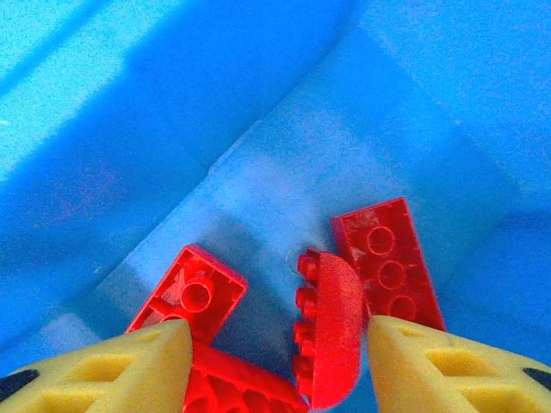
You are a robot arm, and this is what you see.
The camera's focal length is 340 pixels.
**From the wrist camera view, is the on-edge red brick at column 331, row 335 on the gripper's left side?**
No.

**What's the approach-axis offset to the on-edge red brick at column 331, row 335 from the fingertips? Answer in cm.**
Projected onto the approach axis, the distance from the fingertips to the on-edge red brick at column 331, row 335 comes to 2.8 cm.

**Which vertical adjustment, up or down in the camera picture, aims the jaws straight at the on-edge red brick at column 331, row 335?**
Going by the hand-eye camera, the hand must shift toward the on-edge red brick at column 331, row 335 down.

